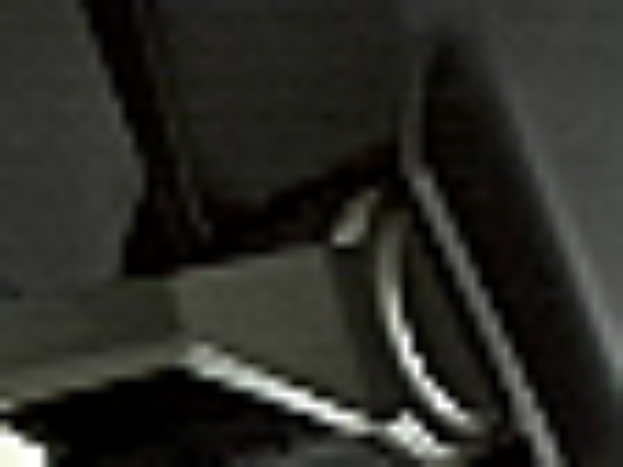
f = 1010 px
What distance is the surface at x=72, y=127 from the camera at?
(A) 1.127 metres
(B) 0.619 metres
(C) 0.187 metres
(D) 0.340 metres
B
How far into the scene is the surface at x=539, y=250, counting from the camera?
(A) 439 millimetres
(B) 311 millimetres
A
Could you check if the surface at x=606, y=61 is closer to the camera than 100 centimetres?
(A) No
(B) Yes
B
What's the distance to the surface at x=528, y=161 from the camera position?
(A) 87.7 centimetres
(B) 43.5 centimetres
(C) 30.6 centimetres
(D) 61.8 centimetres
B
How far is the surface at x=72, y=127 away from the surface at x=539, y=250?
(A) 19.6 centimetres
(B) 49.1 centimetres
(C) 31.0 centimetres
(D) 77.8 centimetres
C
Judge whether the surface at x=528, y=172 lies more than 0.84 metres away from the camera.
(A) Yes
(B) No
B
